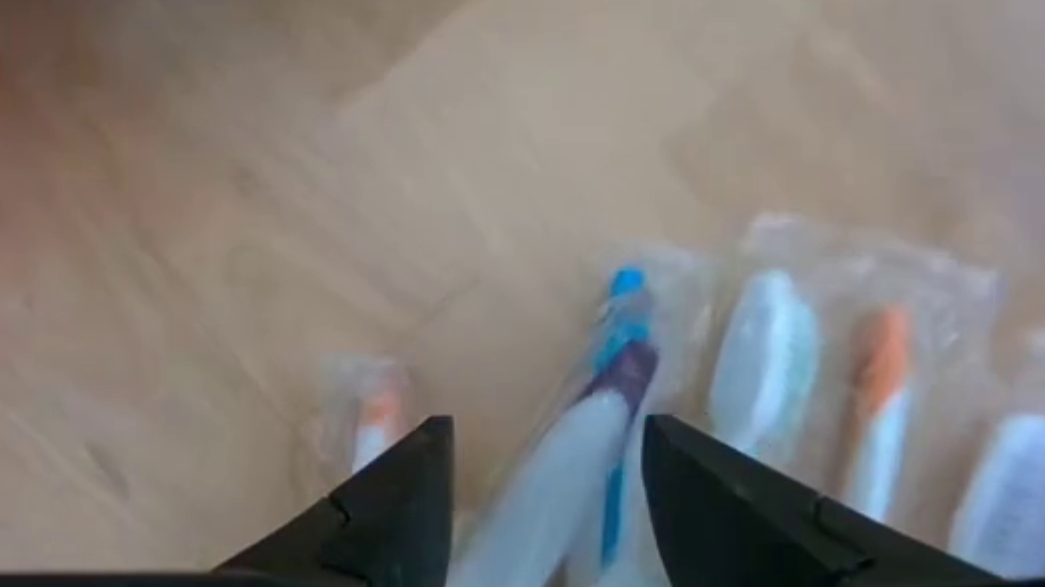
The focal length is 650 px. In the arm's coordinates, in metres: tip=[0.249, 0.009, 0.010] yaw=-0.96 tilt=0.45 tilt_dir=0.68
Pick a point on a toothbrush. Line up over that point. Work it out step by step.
Toothbrush: pixel (883, 403)
Going straight down, the gripper lands at: (546, 438)
Gap right in the picture ≈ 0.061 m
Gap up in the picture ≈ 0.006 m
Picture right, in the arm's axes = (cos(yaw), sin(yaw)) = (cos(-0.96), sin(-0.96)) = (0.574, -0.819)
Picture up, in the arm's axes = (-sin(yaw), cos(yaw)) = (0.819, 0.574)
Move = gap right · picture right + gap up · picture up = 0.061 · (0.574, -0.819) + 0.006 · (0.819, 0.574) = (0.040, -0.047) m
Goal = tip + move = (0.249, 0.009) + (0.040, -0.047) = (0.289, -0.038) m
Length of the move = √(0.040² + (-0.047)²) = 0.062 m
Lined up to begin with (within 0.02 m)? 0.062 ≥ 0.02, so no
